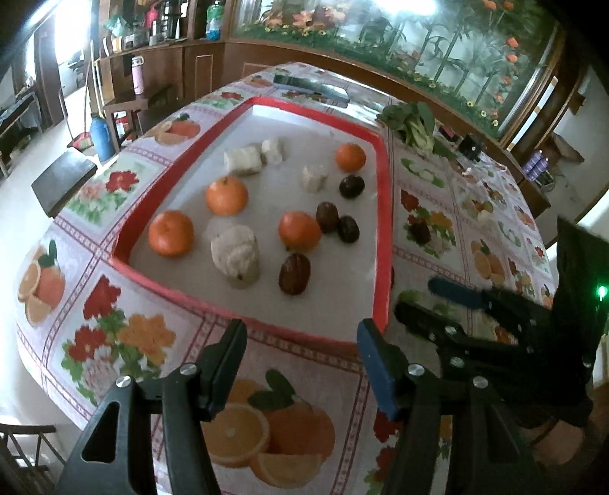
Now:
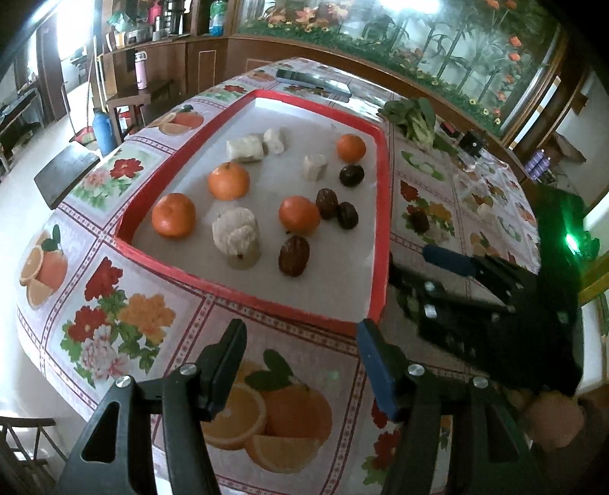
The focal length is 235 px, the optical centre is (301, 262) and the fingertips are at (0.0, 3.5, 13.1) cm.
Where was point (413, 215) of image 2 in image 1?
[414, 226]
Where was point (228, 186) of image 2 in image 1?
[226, 202]
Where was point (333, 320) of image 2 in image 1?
[336, 339]
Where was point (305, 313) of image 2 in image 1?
[307, 332]
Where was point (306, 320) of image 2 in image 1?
[308, 339]
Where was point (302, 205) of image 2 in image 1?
[302, 220]
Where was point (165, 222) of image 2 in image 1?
[162, 240]
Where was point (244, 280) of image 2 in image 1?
[244, 300]
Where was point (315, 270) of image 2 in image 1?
[317, 288]
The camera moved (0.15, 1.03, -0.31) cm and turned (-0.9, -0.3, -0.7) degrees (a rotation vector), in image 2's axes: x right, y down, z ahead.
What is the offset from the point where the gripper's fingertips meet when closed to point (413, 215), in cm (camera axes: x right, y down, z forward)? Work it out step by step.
In image 1: (414, 226)
Lens distortion: small
Without the rotation = (414, 226) rotated by (0.9, 0.3, 0.7) degrees = (416, 224)
Parallax in y = 224 - 215 = 9 px, too small to triangulate
Depth by eye ≈ 23.4 cm
Right of the camera ≈ 12.4 cm
Down from the camera ≈ -5.2 cm
From the fingertips = (right, down, depth) - fingertips = (12.4, -5.2, 23.4) - (0.0, 3.5, 13.1) = (12.4, -8.7, 10.3) cm
Between the fingers? no
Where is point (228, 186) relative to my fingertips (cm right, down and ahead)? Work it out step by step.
In image 1: (226, 202)
Lens distortion: too large to triangulate
Depth by eye ≈ 17.6 cm
Right of the camera ≈ -5.9 cm
Down from the camera ≈ -6.1 cm
From the fingertips = (right, down, depth) - fingertips = (-5.9, -6.1, 17.6) - (0.0, 3.5, 13.1) = (-5.9, -9.6, 4.5) cm
Between the fingers? no
